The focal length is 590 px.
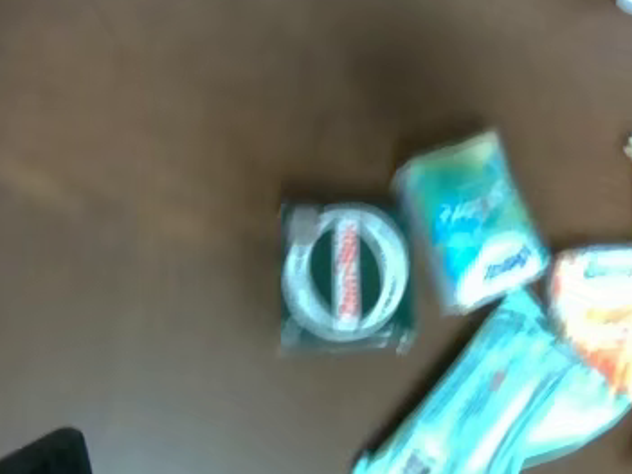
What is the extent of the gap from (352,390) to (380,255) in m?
0.068

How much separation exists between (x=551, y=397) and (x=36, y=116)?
271 millimetres

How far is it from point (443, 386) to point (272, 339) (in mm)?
83

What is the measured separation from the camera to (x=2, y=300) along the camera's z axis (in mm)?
273

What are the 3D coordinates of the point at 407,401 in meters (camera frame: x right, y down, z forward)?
(0.045, 0.080, 0.281)

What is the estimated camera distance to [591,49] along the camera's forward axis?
33.2 centimetres

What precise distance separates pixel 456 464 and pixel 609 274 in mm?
118

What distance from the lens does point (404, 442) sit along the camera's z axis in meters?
0.256

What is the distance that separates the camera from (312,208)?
10.55 inches

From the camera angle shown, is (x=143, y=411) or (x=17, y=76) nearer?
(x=143, y=411)

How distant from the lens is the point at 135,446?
266 mm

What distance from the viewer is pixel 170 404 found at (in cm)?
27.1

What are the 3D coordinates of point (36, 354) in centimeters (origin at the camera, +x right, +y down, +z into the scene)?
(-12.3, 5.2, 27.0)

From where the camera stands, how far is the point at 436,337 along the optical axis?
0.948ft

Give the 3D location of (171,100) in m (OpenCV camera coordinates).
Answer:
(-0.070, -0.068, 0.300)

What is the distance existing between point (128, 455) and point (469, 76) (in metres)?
0.256

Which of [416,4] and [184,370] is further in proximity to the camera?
[416,4]

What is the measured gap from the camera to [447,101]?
31.5cm

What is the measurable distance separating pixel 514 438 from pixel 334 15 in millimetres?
232

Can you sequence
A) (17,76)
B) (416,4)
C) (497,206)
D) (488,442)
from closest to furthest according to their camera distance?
(488,442) → (497,206) → (17,76) → (416,4)

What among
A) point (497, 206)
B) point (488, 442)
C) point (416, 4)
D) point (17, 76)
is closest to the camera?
point (488, 442)

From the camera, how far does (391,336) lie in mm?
261
